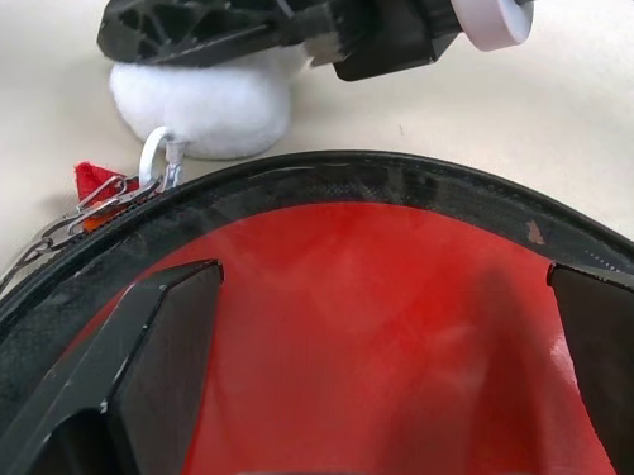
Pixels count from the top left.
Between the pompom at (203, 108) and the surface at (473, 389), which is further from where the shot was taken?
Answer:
The pompom at (203, 108).
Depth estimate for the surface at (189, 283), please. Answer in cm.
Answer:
9.2 centimeters.
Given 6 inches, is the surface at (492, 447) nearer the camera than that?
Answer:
Yep.
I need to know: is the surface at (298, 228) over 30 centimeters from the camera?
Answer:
Nope.
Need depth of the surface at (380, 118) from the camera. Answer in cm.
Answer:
17.5 centimeters.
